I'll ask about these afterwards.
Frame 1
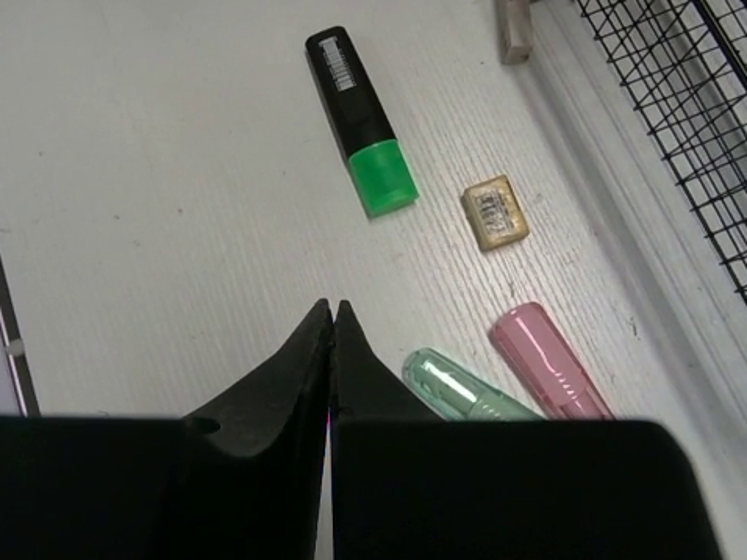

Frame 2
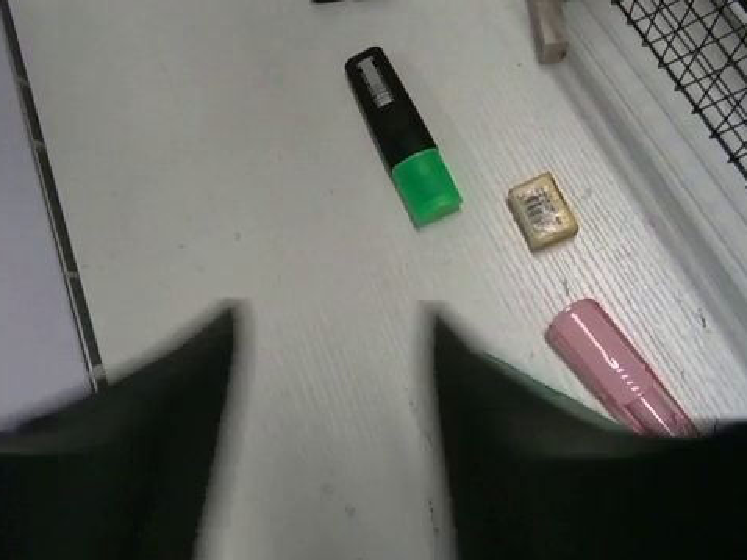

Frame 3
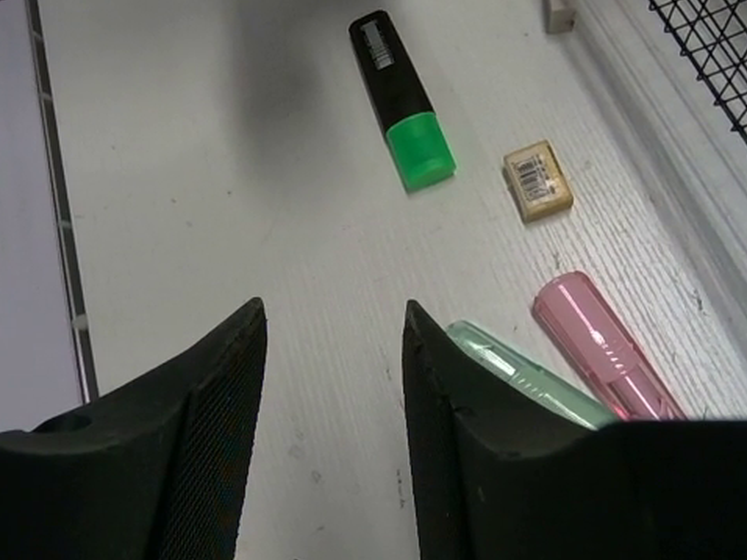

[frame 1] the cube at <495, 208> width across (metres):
0.025
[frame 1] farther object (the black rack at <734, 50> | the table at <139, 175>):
table
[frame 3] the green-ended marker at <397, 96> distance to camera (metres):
0.312
